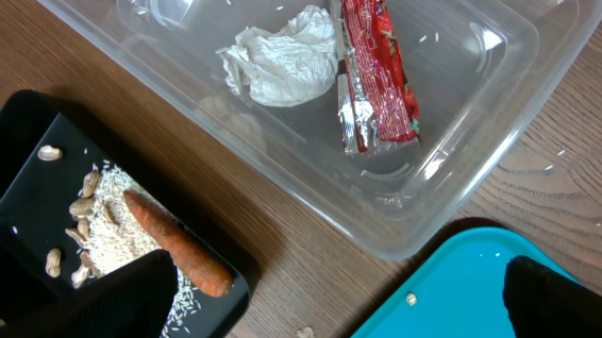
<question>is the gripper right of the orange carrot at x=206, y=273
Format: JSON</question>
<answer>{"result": true}</answer>
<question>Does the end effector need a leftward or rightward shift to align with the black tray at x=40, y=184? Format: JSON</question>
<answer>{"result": "left"}</answer>
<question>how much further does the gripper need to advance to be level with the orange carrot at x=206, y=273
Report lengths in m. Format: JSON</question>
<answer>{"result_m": 0.141}</answer>
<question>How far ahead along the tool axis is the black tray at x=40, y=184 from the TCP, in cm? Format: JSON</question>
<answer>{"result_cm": 21.1}</answer>
